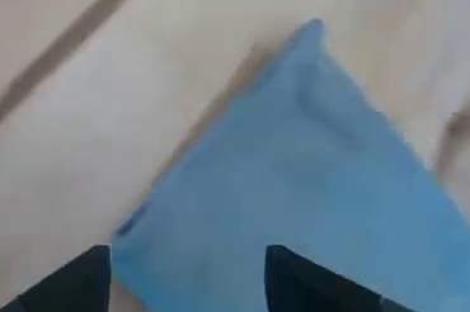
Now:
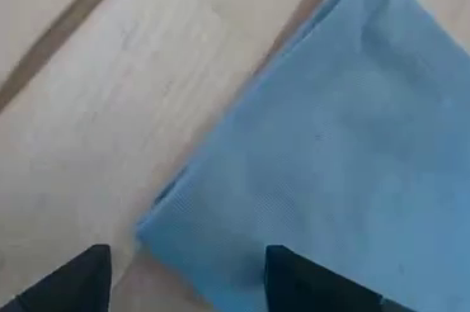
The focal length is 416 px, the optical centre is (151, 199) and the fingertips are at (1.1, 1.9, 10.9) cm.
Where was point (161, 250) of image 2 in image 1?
[127, 274]
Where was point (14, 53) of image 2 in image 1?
[0, 86]
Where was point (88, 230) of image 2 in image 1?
[60, 249]
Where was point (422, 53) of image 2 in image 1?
[346, 113]
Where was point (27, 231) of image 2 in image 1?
[7, 247]
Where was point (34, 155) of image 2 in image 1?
[14, 179]
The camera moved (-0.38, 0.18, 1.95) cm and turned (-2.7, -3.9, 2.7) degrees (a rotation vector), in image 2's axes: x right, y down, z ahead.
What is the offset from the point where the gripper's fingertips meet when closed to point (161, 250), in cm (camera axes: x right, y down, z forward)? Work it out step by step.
Match in image 1: (127, 274)
Lens distortion: small
Without the rotation = (127, 274) rotated by (2.7, 3.9, -2.7) degrees = (158, 254)
Disparity in y = 254 − 250 = 4 px, too small to triangulate
Depth by eye ≈ 10.6 cm
Right of the camera = (x − centre x) × depth / focal length = (161 − 151) × 10.6 / 416 = 0.3 cm
Down from the camera = (y − centre y) × depth / focal length = (250 − 199) × 10.6 / 416 = 1.3 cm
From the fingertips = (right, down, depth) − fingertips = (0.3, 1.3, 10.6) − (1.1, 1.9, 10.9) = (-0.8, -0.6, -0.3) cm
Would closing now pinch that exact spot? yes
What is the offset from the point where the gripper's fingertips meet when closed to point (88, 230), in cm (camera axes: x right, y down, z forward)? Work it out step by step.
Match in image 1: (60, 249)
Lens distortion: small
Without the rotation = (60, 249) rotated by (2.7, 3.9, -2.7) degrees = (92, 232)
Disparity in x = 92 − 88 = 4 px, too small to triangulate
Depth by eye ≈ 10.2 cm
Right of the camera = (x − centre x) × depth / focal length = (88 − 151) × 10.2 / 416 = -1.5 cm
Down from the camera = (y − centre y) × depth / focal length = (230 − 199) × 10.2 / 416 = 0.8 cm
From the fingertips = (right, down, depth) − fingertips = (-1.5, 0.8, 10.2) − (1.1, 1.9, 10.9) = (-2.6, -1.1, -0.7) cm
Would closing now pinch that exact spot? maybe
